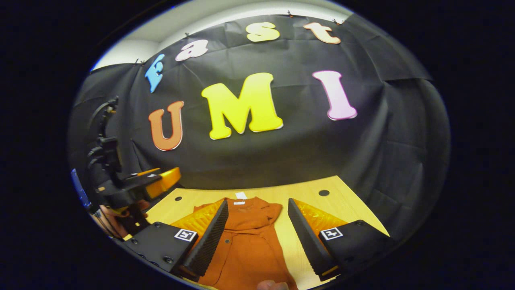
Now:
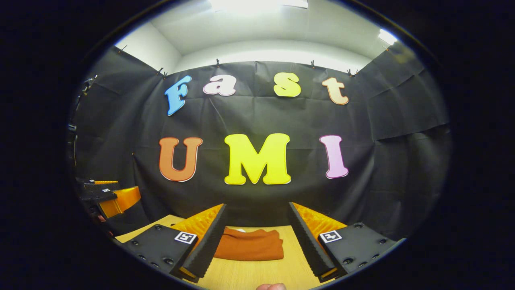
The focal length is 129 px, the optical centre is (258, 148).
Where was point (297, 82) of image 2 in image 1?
[273, 28]
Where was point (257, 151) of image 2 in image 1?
[237, 96]
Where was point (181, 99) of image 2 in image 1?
[159, 74]
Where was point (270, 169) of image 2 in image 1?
[255, 114]
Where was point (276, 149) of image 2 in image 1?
[259, 90]
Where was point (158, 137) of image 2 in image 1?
[147, 115]
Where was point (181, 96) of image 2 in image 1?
[158, 72]
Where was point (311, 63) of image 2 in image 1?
[287, 13]
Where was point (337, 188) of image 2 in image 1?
[346, 134]
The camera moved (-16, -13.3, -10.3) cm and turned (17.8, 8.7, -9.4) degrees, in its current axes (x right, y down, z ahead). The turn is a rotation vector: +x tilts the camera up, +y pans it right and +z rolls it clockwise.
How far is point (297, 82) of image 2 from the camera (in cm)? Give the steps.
In image 1: (273, 28)
Lens distortion: too large to triangulate
Estimated depth ≈ 85.2 cm
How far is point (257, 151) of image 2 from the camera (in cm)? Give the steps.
In image 1: (237, 96)
Lens distortion: too large to triangulate
Estimated depth ≈ 74.6 cm
